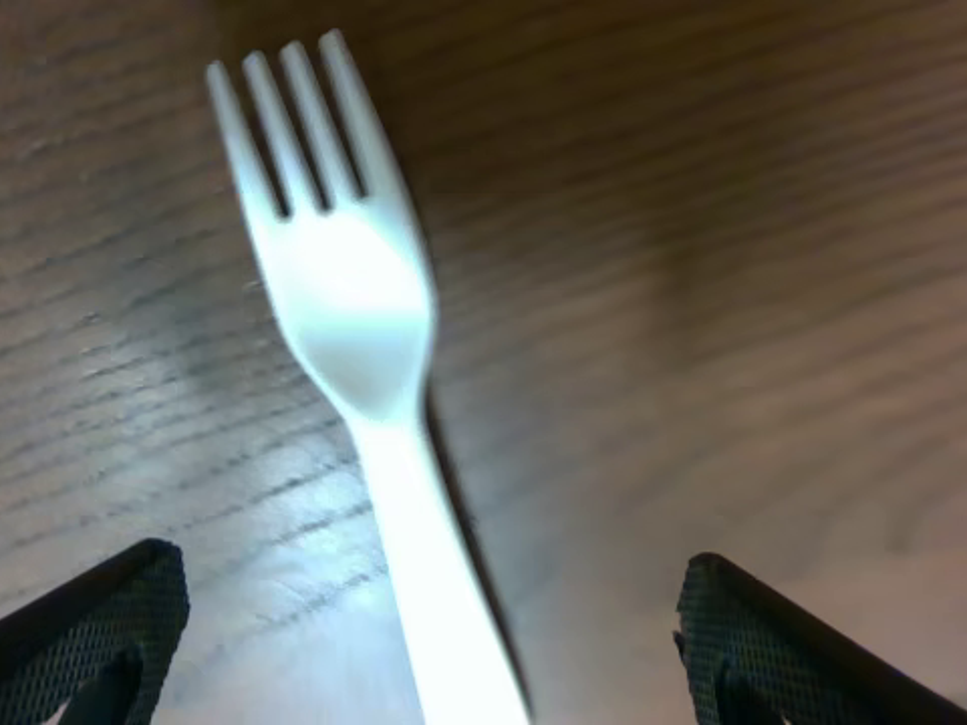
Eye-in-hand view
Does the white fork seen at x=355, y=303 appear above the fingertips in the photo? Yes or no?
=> Yes
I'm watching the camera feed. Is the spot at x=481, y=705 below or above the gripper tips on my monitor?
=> Below
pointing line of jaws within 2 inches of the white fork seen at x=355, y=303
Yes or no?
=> Yes
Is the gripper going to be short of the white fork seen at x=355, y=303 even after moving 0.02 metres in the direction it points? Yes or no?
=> Yes
